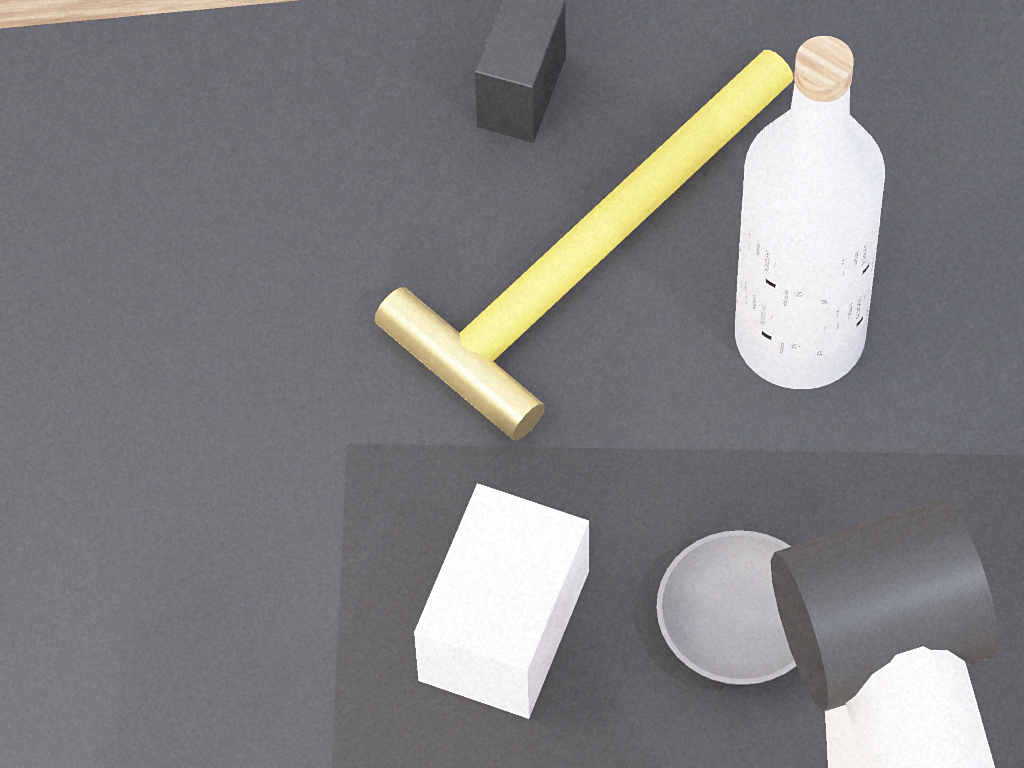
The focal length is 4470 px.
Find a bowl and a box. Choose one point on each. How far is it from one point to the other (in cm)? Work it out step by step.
Bowl: pixel (725, 609), depth ≈ 250.1 cm
Box: pixel (502, 600), depth ≈ 243.5 cm
Offset in the image plane ≈ 12.5 cm
Depth offset = 250.1 − 243.5 = 6.6 cm
Total distance = √(offset in the image plane² + depth offset²) = √(12.5² + 6.6²) = 14.1 cm
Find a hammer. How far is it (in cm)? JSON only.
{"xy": [571, 258], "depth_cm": 258.0}
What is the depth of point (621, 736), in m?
2.47
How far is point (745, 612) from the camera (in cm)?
250.0
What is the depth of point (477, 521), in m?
2.46
